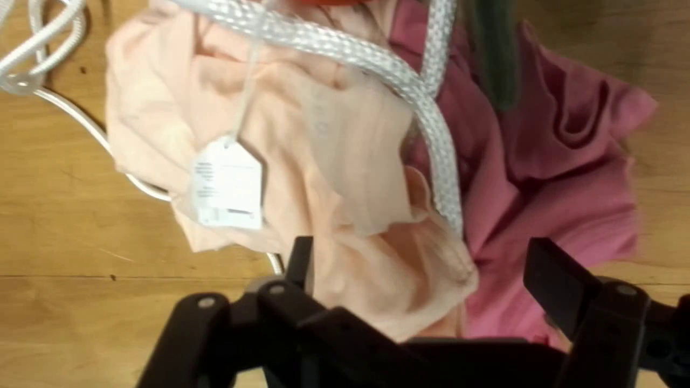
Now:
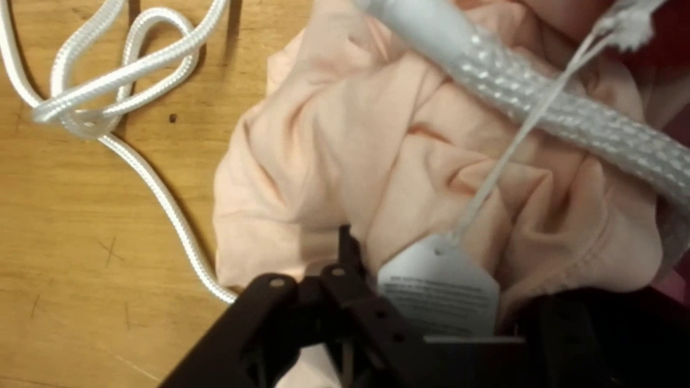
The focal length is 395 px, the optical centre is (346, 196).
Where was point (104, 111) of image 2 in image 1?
[30, 72]
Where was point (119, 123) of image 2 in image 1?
[46, 79]
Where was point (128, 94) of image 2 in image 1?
[45, 56]
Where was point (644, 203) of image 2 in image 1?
[355, 92]
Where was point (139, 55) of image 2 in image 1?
[43, 24]
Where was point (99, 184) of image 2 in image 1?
[47, 127]
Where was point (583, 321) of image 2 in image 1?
on the gripper
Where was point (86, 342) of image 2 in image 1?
[75, 242]
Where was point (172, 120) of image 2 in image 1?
[83, 72]
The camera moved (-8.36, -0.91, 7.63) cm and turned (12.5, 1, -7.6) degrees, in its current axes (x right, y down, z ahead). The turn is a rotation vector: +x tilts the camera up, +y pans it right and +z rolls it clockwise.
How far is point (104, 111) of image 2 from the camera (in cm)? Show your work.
In image 1: (30, 72)
Lens distortion: small
With the camera's turn undone = (30, 72) rotated by (-12.5, -1, 7.6) degrees = (49, 122)
Parallax in x = 49 - 104 = -55 px
Pixels from centre = 49 - 346 = -297 px
Depth = (focal length × move right - pixels from centre × move ahead) / parallax = (395 × (-8.36) - (-297) × 7.63) / (-55) = (-3302.2 - (-2266.11)) / (-55) = -1036.09 / (-55) = 18.8 cm
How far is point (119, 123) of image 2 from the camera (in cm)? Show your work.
In image 1: (46, 79)
Lens distortion: small
With the camera's turn undone = (46, 79) rotated by (-12.5, -1, 7.6) degrees = (62, 130)
Parallax in x = 62 - 119 = -57 px
Pixels from centre = 62 - 346 = -284 px
Depth = (focal length × move right - pixels from centre × move ahead) / parallax = (395 × (-8.36) - (-284) × 7.63) / (-57) = (-3302.2 - (-2166.92)) / (-57) = -1135.28 / (-57) = 19.9 cm
